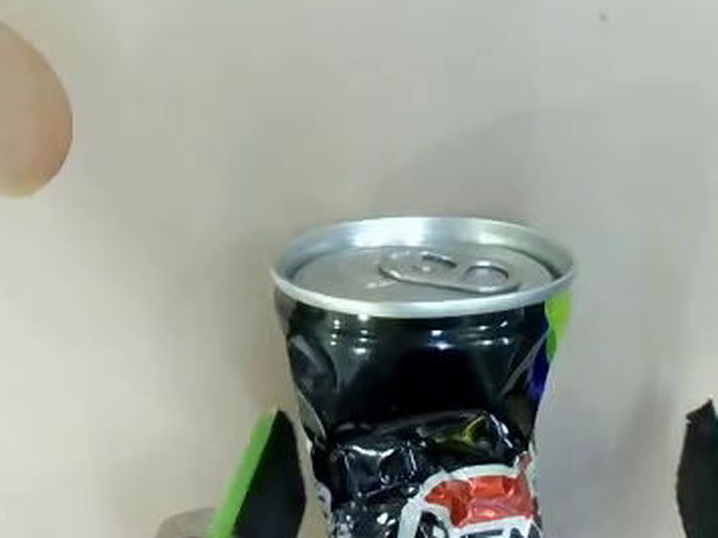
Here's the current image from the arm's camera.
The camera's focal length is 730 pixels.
camera-to-dark can at (420, 418) distance = 11.1 cm.
real distance the dark can at (420, 418) to the surface at (696, 156) = 8.2 cm.
camera depth of the surface at (420, 152) = 14.3 cm.
